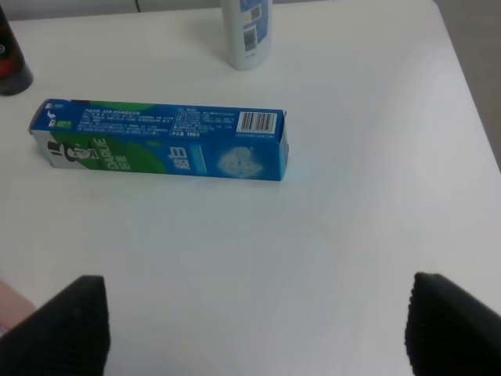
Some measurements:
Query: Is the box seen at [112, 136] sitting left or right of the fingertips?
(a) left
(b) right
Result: (a)
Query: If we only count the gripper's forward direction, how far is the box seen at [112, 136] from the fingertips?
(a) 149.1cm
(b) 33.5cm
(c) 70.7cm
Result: (b)
